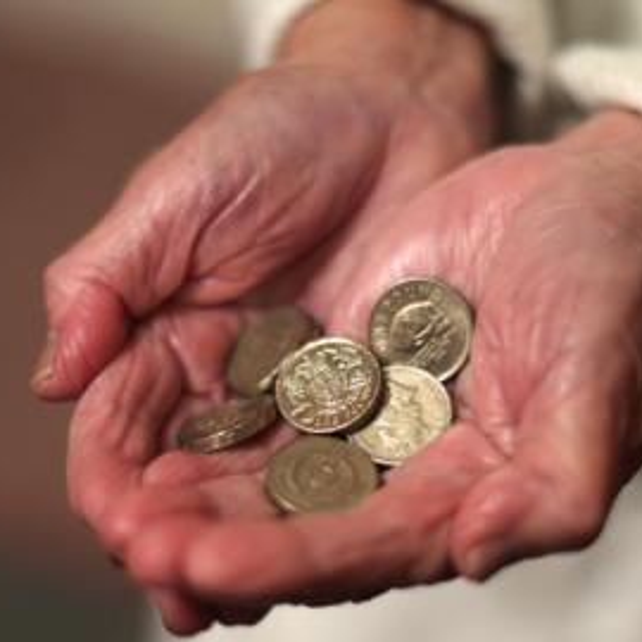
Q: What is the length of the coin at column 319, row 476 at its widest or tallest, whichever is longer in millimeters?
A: approximately 22 millimeters
